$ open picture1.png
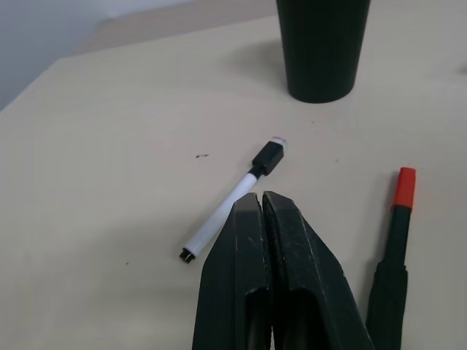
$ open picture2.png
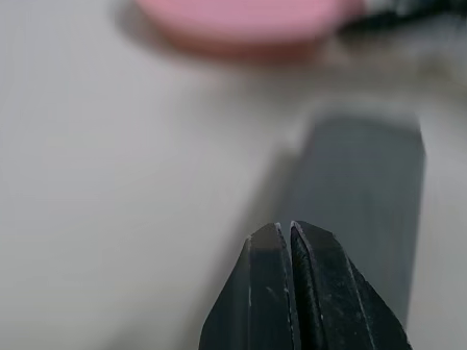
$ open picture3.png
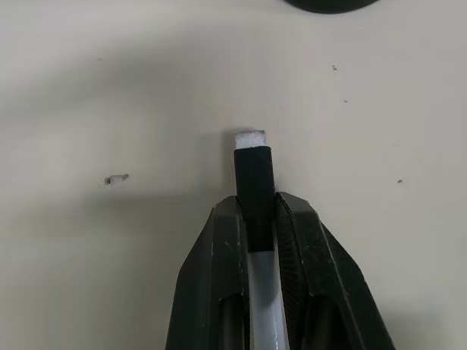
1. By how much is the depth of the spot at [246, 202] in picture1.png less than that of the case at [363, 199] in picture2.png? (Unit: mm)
96 mm
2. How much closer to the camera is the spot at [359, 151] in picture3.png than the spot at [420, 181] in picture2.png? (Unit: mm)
98 mm
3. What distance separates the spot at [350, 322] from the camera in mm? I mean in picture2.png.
approximately 61 mm
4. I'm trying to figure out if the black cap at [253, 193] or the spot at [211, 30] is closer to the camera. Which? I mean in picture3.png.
the black cap at [253, 193]
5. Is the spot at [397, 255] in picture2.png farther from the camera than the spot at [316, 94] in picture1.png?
no
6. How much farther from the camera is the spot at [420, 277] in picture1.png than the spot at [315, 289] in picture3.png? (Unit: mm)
74 mm
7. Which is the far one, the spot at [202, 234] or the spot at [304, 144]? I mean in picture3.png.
the spot at [304, 144]
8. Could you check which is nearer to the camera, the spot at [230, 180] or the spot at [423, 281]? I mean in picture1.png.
the spot at [423, 281]
